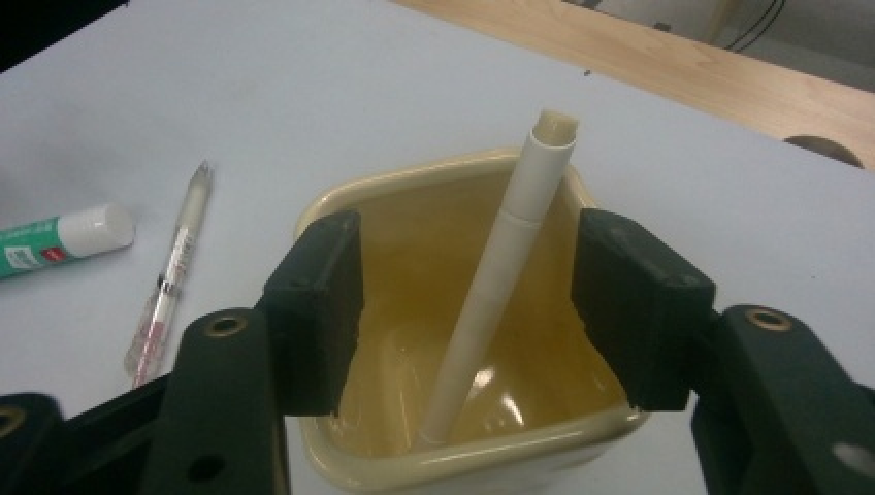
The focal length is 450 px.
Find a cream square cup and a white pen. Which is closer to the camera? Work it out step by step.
Cream square cup: pixel (469, 458), depth ≈ 8.9 cm
White pen: pixel (498, 273), depth ≈ 13.0 cm
Compare the depths: 8.9 < 13.0
Closer: cream square cup
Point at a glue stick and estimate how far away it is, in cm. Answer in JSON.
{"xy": [56, 240], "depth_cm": 23.9}
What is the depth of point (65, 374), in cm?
22.1
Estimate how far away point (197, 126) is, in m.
0.311
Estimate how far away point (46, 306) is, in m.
0.243
